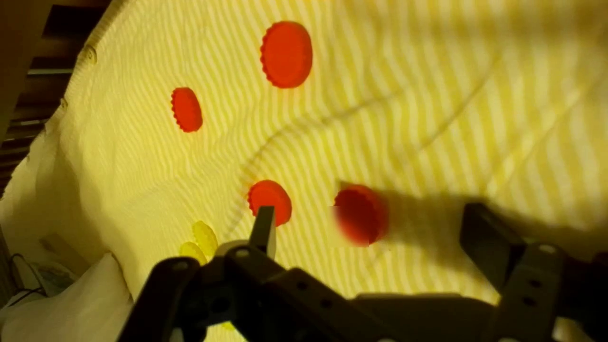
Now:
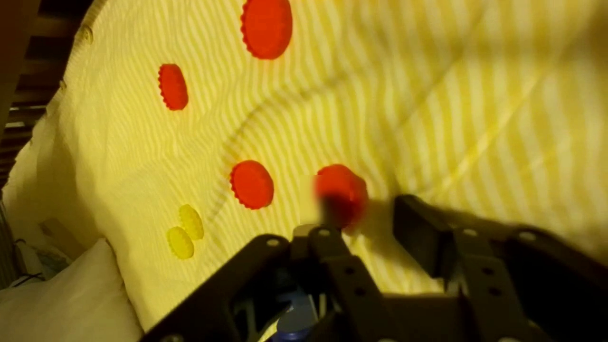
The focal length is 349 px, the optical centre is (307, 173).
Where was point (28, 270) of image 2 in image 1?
[25, 285]
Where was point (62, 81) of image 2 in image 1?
[63, 99]
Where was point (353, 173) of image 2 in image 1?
[375, 191]
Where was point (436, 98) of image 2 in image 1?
[458, 126]
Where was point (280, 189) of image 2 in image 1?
[298, 208]
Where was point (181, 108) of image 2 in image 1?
[195, 130]
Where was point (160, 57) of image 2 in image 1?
[173, 81]
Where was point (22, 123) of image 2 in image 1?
[19, 140]
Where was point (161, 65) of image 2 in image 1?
[174, 89]
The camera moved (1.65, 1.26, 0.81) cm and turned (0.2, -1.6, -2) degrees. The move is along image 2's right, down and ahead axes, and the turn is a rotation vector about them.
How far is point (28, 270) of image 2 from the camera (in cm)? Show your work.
In image 1: (25, 285)
Lens distortion: small
Corrected for the turn = (25, 285) rotated by (-0.2, 1.6, 2) degrees = (37, 274)
Disparity in x = 37 - 28 = 9 px, too small to triangulate
Estimated depth ≈ 93.5 cm
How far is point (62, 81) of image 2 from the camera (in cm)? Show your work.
In image 1: (63, 99)
Lens distortion: small
Corrected for the turn = (63, 99) rotated by (-0.2, 1.6, 2) degrees = (80, 94)
Disparity in x = 80 - 62 = 18 px
Pixels from centre = 80 - 307 = -227 px
Depth = (focal length * move right - pixels from centre * move ahead) / disparity = (349 * 1.65 - (-227) * 0.81) / 18 = (575.85 - (-183.87)) / 18 = 759.72 / 18 = 42.2 cm
